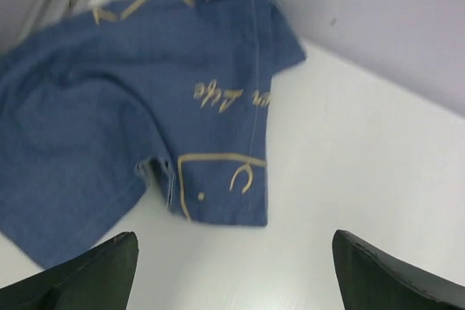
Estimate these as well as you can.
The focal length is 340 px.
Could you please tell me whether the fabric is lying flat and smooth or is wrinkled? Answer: It is wrinkled, with a raised fold bunched up in it.
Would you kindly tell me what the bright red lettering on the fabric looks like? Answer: The lettering on the fabric is actually a yellowish gold rather than bright red, and it looks like handwritten script.
After a 15 cm push forward along its pointing axis, is the end effector still shy of the crumpled blue cloth near column 114, row 117? Answer: yep
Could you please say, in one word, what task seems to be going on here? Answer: Folding
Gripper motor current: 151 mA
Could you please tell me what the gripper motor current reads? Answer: 151 mA
Left or right: which way must the jaws travel to line up with the crumpled blue cloth near column 114, row 117? Use a full sentence. Answer: Relative to the end effector, the crumpled blue cloth near column 114, row 117 falls on the left.
